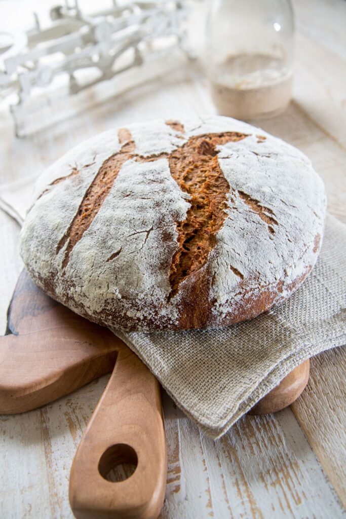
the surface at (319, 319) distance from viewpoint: 22 inches.
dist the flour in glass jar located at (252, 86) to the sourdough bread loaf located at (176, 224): 14 inches.
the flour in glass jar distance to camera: 33 inches.
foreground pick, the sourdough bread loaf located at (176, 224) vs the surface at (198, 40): The sourdough bread loaf located at (176, 224).
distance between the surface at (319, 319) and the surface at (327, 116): 16 inches.
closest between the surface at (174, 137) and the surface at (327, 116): The surface at (174, 137).
